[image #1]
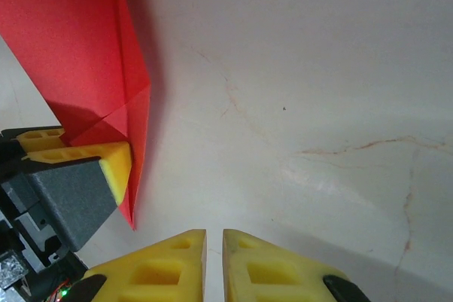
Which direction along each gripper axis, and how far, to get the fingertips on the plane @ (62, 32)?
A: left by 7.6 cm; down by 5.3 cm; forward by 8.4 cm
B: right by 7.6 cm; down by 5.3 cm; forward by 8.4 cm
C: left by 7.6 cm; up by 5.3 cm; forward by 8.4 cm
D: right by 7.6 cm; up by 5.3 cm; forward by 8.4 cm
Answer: C
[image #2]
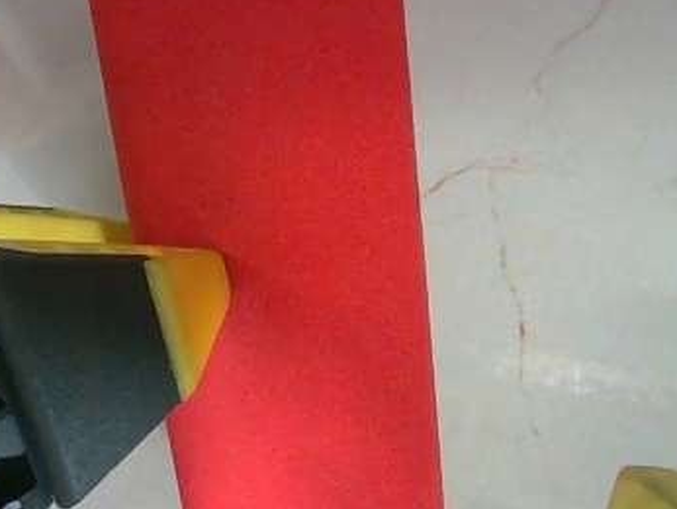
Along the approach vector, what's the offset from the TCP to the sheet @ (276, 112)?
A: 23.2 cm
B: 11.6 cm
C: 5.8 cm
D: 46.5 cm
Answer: B
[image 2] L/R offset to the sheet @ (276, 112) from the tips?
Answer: Right by 0.4 cm
